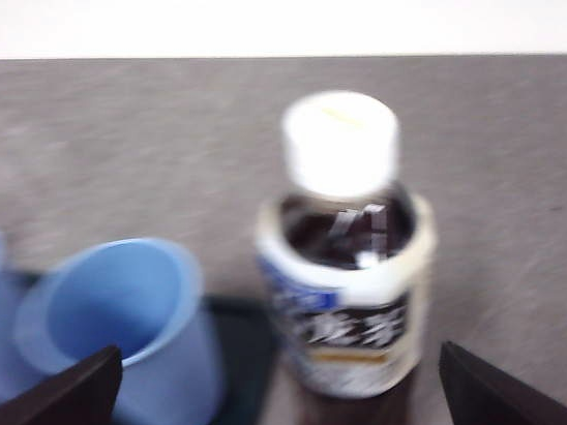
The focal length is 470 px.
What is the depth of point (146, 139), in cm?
53.1
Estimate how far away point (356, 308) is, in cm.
14.7
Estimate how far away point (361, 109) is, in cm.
13.4
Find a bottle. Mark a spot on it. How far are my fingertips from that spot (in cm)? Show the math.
Where the fingertips would meet: pixel (284, 358), depth ≈ 12.3 cm
Bottle: pixel (345, 245), depth ≈ 14.0 cm
Forward = object depth - fingertip depth = 14.0 - 12.3 = 1.7 cm
Right of the fingertips ≈ 1.8 cm
Down from the fingertips ≈ -3.0 cm
Distance = √(forward² + right² + down²) = √(1.7² + 1.8² + (-3.0)²) = 3.9 cm
